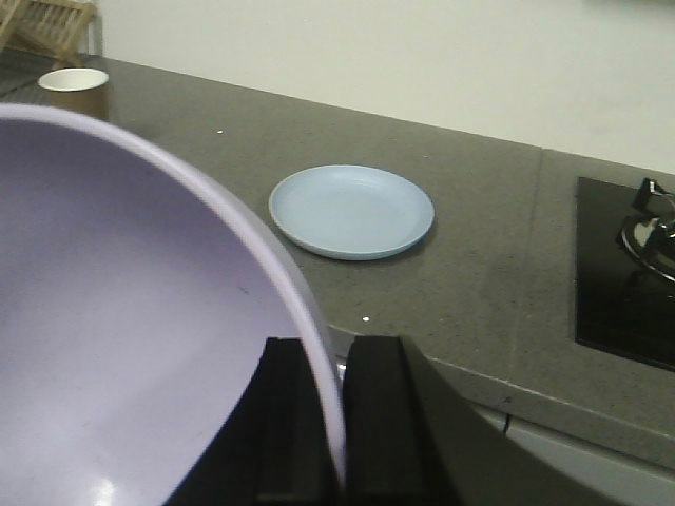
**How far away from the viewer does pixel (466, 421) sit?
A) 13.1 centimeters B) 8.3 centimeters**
B

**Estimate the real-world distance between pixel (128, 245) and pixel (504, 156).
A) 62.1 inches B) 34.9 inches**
B

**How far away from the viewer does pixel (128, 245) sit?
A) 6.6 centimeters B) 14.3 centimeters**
B

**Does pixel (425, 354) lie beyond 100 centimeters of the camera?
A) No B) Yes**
A

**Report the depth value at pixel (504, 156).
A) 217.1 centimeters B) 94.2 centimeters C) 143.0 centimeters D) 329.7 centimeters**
B

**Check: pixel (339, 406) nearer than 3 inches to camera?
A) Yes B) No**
B

